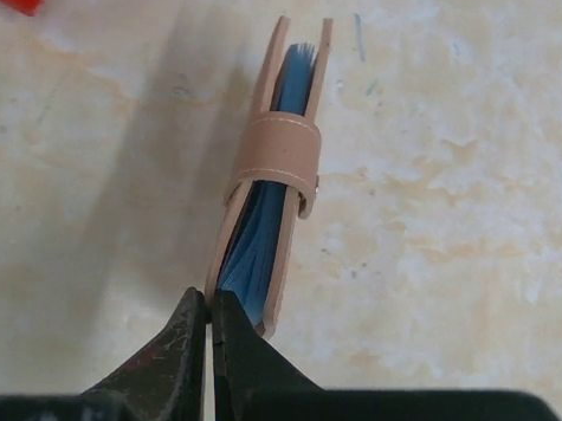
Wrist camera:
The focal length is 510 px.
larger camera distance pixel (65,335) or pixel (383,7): Pixel (383,7).
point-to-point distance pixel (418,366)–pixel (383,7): 19 cm.
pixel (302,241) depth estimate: 25 cm.
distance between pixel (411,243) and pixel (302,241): 7 cm.
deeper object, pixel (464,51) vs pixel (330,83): Pixel (464,51).
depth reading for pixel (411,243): 28 cm.
